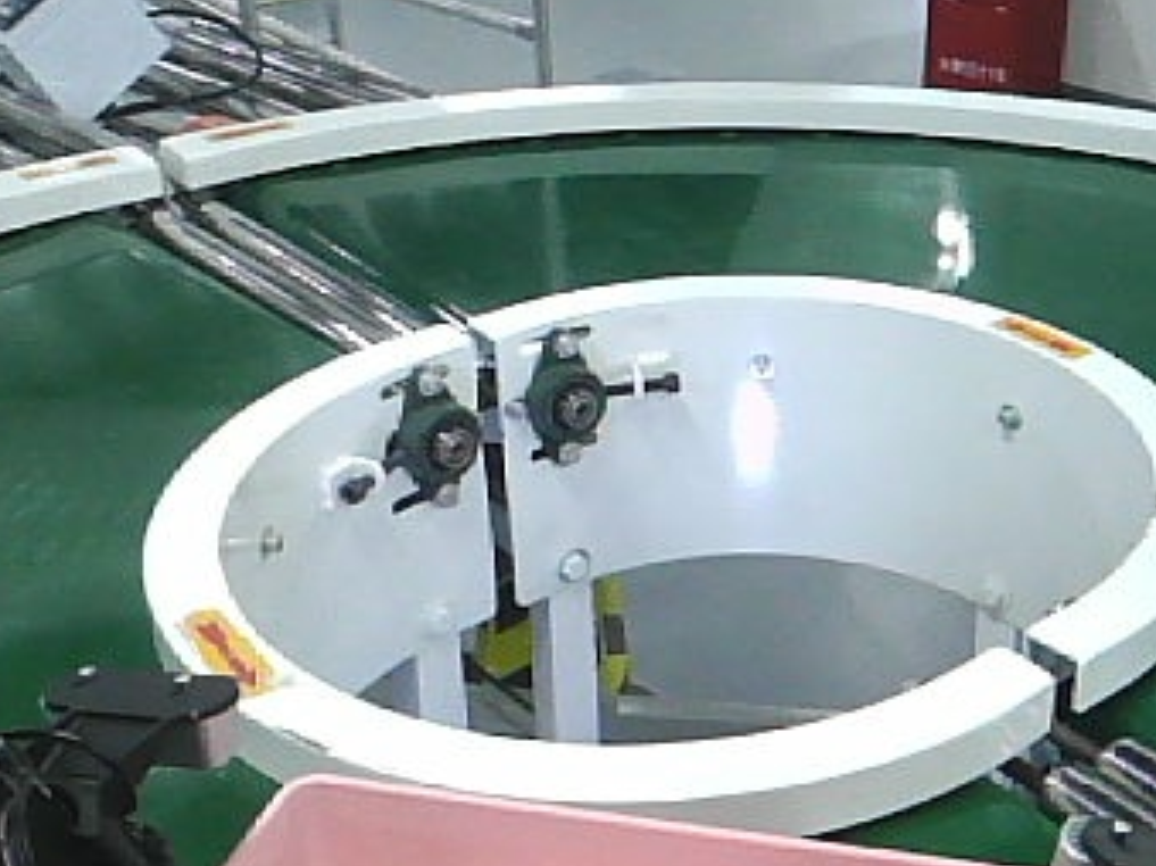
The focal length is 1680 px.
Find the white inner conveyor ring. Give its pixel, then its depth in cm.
(676, 550), 135.0 cm
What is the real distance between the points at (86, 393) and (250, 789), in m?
0.517
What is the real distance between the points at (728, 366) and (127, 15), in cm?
109.9
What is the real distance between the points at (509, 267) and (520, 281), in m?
0.029
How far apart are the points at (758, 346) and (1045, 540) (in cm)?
26.3
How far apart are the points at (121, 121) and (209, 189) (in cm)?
44.5
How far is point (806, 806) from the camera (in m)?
0.758
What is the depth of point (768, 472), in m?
1.327
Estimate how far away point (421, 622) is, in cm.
122.2
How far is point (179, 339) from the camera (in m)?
1.291
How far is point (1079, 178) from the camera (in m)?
1.662
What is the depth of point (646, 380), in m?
1.273
